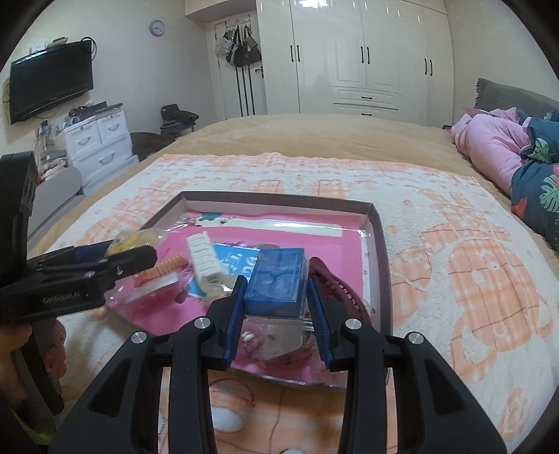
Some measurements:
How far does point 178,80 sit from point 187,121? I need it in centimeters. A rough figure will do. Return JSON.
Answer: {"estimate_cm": 76}
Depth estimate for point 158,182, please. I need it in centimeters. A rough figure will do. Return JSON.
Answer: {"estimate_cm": 49}
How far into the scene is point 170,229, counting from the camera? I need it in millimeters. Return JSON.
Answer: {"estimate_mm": 313}
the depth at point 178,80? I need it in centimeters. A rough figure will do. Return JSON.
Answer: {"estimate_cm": 199}
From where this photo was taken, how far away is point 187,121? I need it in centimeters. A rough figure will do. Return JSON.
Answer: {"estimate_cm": 196}
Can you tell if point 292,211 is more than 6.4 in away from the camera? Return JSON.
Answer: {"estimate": true}
